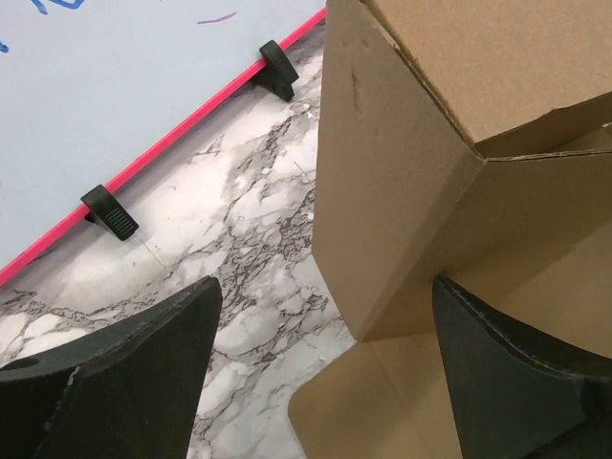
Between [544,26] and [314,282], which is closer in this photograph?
[544,26]

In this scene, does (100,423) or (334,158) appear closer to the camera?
(100,423)

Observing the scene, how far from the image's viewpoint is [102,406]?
3.11 inches

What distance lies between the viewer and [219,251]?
0.849ft

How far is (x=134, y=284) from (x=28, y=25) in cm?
14.1

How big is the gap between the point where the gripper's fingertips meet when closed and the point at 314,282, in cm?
10.3

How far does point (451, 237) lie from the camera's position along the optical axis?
0.114 meters

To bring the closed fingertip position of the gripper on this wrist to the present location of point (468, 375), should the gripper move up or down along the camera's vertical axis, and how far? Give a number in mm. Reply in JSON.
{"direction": "down", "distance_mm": 18}

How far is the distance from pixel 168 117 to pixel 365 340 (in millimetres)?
178

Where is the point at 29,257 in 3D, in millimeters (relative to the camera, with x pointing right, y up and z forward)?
(-143, -15, 228)

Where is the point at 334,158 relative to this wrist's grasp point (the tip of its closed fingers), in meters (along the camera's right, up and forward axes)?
(0.004, 0.047, 0.006)

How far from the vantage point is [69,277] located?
0.249m

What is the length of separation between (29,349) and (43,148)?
0.106 m

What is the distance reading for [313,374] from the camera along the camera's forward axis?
0.226m

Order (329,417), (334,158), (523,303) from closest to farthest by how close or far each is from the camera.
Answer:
(334,158) < (329,417) < (523,303)

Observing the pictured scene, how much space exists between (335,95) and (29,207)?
7.11 inches

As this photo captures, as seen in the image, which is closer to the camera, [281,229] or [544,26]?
[544,26]

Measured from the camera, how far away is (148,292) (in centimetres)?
24.6

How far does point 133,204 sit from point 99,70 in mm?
79

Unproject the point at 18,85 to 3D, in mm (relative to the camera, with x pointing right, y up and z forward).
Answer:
(-141, 71, 217)

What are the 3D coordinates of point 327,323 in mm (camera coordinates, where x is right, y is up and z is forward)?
(13, -55, 239)

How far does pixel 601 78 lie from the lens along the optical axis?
8.4 cm

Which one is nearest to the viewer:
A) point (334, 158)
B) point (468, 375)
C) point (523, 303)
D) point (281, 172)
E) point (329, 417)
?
point (468, 375)

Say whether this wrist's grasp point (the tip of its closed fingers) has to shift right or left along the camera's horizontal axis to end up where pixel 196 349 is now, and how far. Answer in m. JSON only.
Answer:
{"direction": "left", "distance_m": 0.040}

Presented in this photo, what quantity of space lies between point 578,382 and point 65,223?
24.8 cm

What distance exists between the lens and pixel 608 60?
0.086 meters

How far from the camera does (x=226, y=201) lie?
0.275 meters
